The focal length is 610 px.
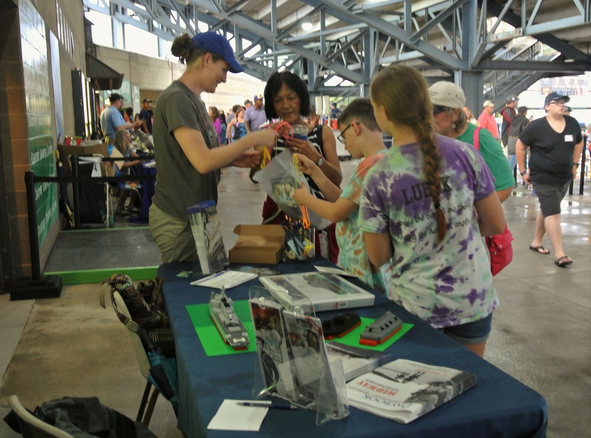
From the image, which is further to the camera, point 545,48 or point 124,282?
point 545,48

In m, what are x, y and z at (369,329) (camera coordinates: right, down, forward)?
(0.21, 0.31, 1.71)

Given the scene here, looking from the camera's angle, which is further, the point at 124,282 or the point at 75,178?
the point at 75,178

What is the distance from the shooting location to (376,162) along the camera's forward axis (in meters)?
1.89

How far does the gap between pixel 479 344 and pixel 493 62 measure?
1296 cm

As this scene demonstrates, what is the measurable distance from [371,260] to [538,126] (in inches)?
181

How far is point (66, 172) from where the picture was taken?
7.35 m

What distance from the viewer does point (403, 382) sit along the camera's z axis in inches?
55.4

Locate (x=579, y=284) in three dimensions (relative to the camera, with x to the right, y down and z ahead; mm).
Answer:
(2440, 564, 5223)

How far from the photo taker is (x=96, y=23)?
26.9m

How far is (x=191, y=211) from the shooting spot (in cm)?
232

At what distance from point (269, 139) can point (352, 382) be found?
1.24 m

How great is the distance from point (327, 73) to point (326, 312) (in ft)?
78.3

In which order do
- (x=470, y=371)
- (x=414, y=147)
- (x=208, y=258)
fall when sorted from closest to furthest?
(x=470, y=371)
(x=414, y=147)
(x=208, y=258)

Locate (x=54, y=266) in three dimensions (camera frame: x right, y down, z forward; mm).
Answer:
(-2170, 426, 5477)

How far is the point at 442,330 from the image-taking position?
6.54 ft

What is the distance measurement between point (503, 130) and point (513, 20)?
2.61 meters

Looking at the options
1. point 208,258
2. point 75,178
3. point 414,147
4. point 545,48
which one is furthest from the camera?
point 545,48

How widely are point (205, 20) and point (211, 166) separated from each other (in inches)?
873

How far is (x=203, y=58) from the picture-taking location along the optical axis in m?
2.47

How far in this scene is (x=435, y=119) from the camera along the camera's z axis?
2.92m

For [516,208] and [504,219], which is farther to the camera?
[516,208]

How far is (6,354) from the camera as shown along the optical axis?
372 centimetres
